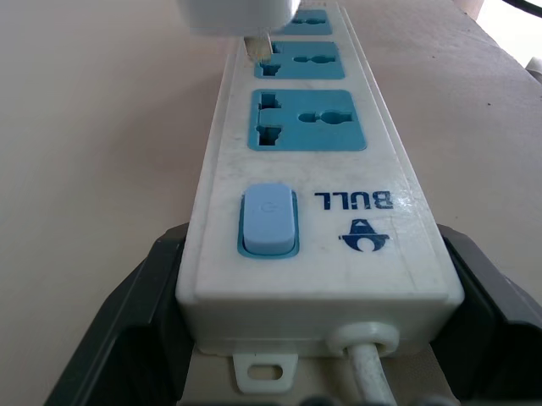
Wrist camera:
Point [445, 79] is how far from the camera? 18.3 centimetres, roughly.
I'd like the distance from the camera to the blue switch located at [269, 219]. I'd say 7.0 centimetres.
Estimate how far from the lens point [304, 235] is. 7.1 centimetres or so.
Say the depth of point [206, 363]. It's 8.2 centimetres away.
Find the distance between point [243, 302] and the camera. About 6.3 centimetres.
